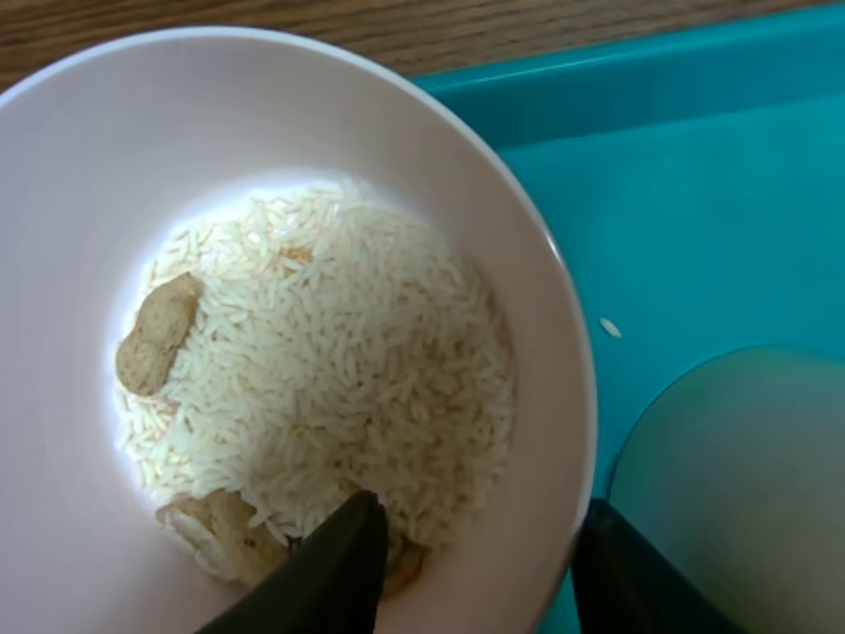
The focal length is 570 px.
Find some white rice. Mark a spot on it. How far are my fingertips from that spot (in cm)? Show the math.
Where the fingertips would meet: at (475, 521), depth ~ 9.5 cm
White rice: at (335, 395), depth ~ 11.8 cm
Forward = object depth - fingertip depth = 11.8 - 9.5 = 2.3 cm
Right of the fingertips ~ -2.9 cm
Down from the fingertips ~ -1.8 cm
Total distance = sqrt(forward**2 + right**2 + down**2) = sqrt(2.3**2 + (-2.9)**2 + (-1.8)**2) = 4.1 cm
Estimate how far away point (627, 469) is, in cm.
12.6
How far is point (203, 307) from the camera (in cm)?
12.2
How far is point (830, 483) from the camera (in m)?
0.078
